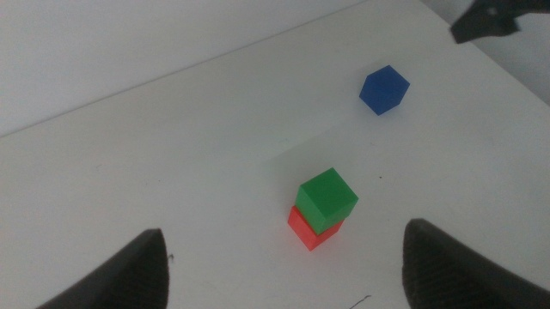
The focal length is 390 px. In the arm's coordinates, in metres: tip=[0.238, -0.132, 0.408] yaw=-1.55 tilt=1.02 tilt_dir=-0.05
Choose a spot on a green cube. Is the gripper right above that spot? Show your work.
Green cube: pixel (327, 200)
Where the gripper would land: below the picture
Gap right in the picture ~ 0.082 m
Gap up in the picture ~ 0.170 m
Picture right, in the arm's axes = (cos(yaw), sin(yaw)) = (cos(-1.55), sin(-1.55)) = (0.021, -1.000)
Picture up, in the arm's axes = (-sin(yaw), cos(yaw)) = (1.000, 0.021)
Move = gap right * picture right + gap up * picture up = 0.082 * (0.021, -1.000) + 0.170 * (1.000, 0.021) = (0.172, -0.078) m
Target = tip + move = (0.238, -0.132) + (0.172, -0.078) = (0.410, -0.210) m
Length of the move = sqrt(0.172**2 + (-0.078)**2) = 0.189 m
Lined up (within 0.02 m)? 0.189 >= 0.02, so no
